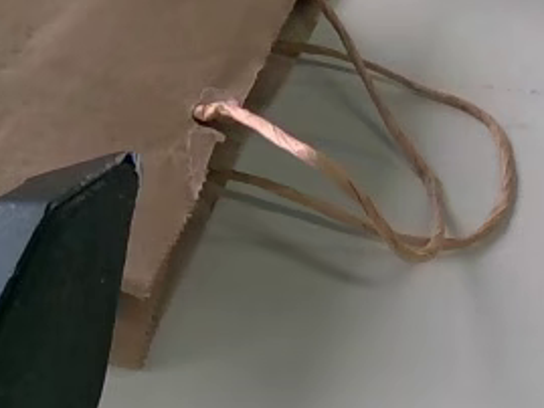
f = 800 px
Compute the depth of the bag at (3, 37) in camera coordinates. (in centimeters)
22.7 centimeters
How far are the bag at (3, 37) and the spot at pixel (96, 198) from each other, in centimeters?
15.6 centimeters
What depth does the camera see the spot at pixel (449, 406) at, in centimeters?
21.1 centimeters
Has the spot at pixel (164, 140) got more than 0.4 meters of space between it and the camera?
No
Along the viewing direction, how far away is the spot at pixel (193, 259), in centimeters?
24.0 centimeters
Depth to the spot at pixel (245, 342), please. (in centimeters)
22.5 centimeters
